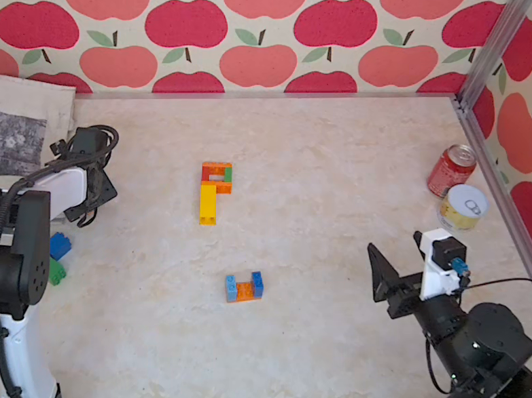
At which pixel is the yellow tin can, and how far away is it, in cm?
(461, 207), 96.2 cm
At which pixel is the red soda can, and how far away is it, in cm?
(456, 165), 96.5 cm
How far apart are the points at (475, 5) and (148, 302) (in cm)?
92.8
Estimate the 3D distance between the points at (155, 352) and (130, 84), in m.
0.669
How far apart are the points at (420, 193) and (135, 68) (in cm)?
71.3
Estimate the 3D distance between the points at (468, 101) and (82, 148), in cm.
97.7
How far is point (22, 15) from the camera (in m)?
1.111
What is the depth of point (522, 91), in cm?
106.4
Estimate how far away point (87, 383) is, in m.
0.817
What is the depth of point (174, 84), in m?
1.269
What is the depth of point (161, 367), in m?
0.831
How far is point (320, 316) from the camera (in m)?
0.888
